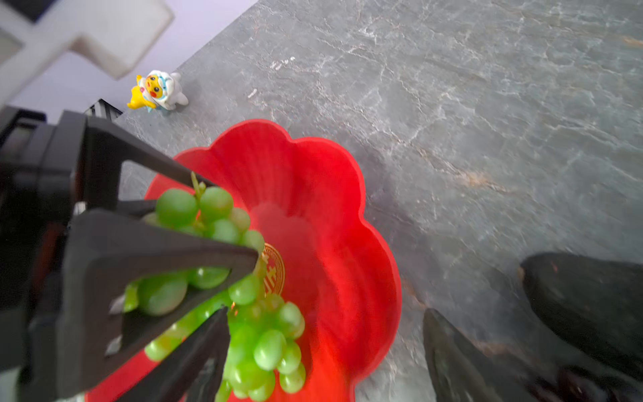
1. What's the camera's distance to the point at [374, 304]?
14.3 cm.
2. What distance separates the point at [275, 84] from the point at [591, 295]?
32.5 cm.
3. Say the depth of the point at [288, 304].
15.6 cm.
